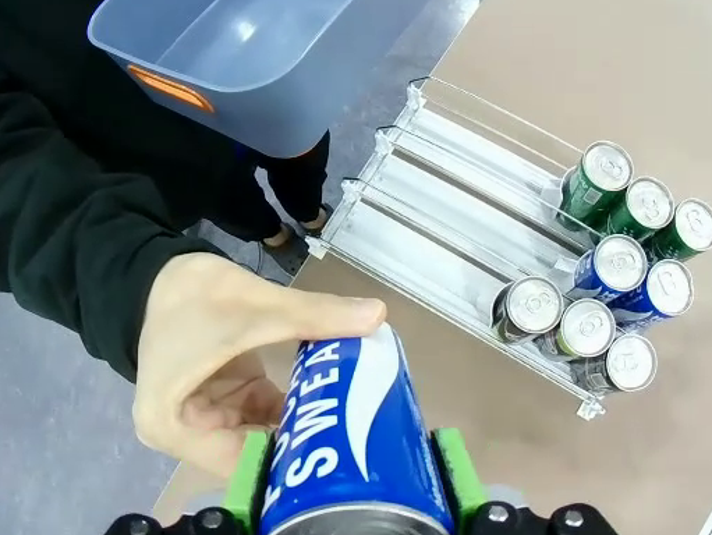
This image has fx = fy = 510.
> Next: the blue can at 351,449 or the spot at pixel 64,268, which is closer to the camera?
the blue can at 351,449
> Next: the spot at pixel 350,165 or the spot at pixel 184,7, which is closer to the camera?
the spot at pixel 184,7
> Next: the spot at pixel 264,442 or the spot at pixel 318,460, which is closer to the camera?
the spot at pixel 318,460
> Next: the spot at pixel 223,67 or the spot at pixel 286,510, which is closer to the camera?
the spot at pixel 286,510
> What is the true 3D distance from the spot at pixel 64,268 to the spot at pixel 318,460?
roughly 209 mm
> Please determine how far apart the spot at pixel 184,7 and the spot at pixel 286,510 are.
roughly 429 mm
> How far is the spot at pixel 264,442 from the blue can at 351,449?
roughly 33 mm
